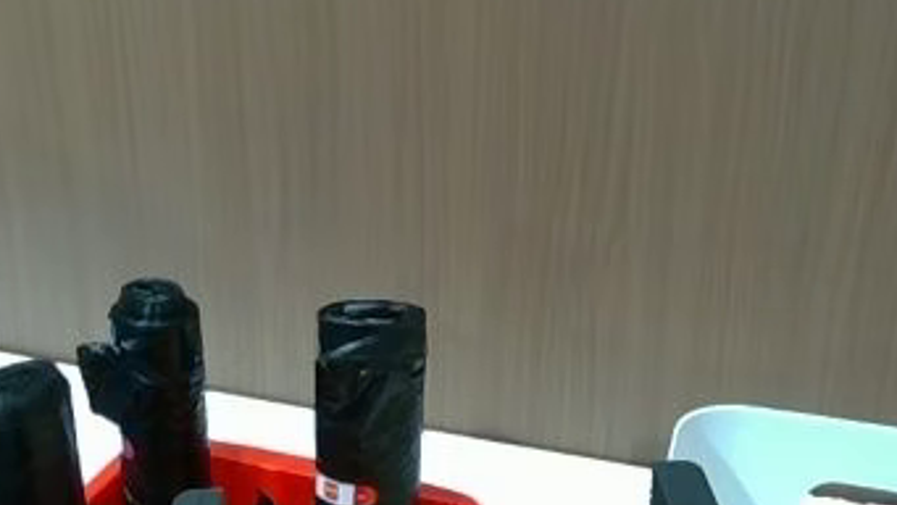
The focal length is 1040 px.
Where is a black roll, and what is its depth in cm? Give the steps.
Position in the image: (372, 364)
Opposite edges: (316, 491), (414, 491)
Size in the image = 414 - 316 = 98 px
Actual size ≈ 4.0 cm
Depth = focal length * actual size / size in the image = 1040 * 4.0 / 98 = 42.4 cm
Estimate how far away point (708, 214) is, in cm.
55.6
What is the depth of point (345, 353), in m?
0.409
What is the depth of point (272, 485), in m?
0.483
